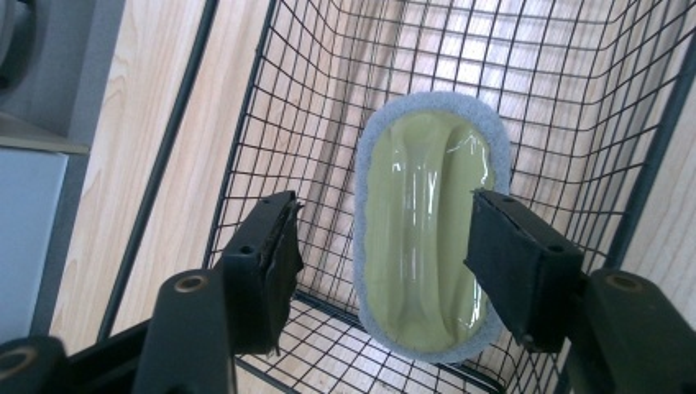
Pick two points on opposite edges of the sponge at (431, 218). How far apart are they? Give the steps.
Physical span ≈ 13.2 cm
Endpoints: (427, 361), (435, 92)
Span in pixels = √((435 - 427)² + (361 - 92)²) = 269 px
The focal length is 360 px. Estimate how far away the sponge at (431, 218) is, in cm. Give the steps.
Depth = focal length · physical span / span in pixels = 360 · 13.2 / 269 = 17.7 cm
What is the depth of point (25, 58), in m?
1.324
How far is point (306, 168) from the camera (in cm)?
22.8
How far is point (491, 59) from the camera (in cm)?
19.0
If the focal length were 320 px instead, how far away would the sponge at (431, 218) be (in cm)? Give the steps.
Depth = focal length · physical span / span in pixels = 320 · 13.2 / 269 = 15.7 cm
